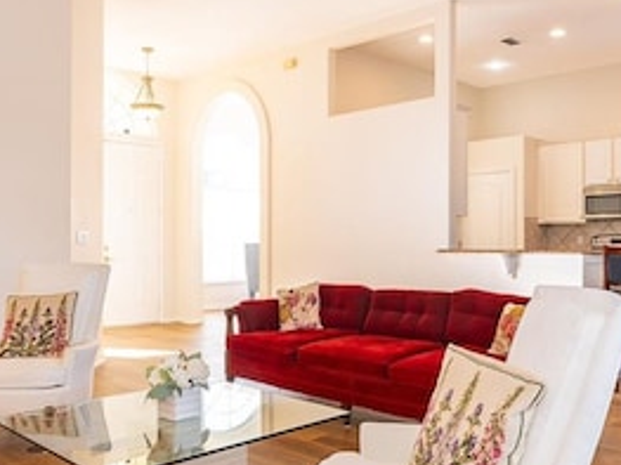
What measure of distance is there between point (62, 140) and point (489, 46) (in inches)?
174

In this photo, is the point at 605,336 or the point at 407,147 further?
the point at 407,147

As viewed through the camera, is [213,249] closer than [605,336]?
No

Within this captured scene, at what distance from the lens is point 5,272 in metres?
5.18

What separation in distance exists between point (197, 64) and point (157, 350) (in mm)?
3498

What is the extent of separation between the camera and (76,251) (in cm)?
563

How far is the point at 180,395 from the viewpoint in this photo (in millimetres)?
2796

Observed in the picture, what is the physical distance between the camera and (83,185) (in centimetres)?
575

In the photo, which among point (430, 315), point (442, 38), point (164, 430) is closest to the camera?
point (164, 430)

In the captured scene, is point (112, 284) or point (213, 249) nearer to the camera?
point (112, 284)

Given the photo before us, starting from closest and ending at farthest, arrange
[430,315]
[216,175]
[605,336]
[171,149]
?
[605,336] < [430,315] < [171,149] < [216,175]

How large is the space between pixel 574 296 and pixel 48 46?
4.91 metres

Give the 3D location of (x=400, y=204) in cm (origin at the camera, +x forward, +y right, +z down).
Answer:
(593, 87, -26)

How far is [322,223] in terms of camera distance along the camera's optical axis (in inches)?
264

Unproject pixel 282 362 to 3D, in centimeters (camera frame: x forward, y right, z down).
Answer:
(444, -17, 90)

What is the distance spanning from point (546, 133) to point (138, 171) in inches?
208

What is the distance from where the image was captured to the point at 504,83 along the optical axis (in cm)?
853

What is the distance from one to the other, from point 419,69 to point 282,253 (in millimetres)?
2930

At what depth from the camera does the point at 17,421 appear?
9.42 ft

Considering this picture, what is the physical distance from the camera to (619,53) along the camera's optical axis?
703 cm

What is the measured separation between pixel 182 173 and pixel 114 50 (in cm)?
178

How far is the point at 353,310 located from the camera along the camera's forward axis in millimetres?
4942

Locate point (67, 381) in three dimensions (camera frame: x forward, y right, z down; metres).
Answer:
(3.66, -1.31, 0.82)
